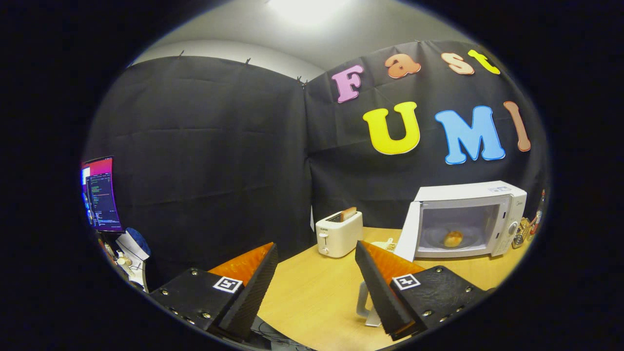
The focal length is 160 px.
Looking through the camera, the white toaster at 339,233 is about 0.526 meters away.
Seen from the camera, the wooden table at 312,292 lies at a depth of 0.355 meters.
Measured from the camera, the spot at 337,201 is 0.999 meters away.
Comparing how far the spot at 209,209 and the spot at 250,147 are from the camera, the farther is the spot at 250,147.
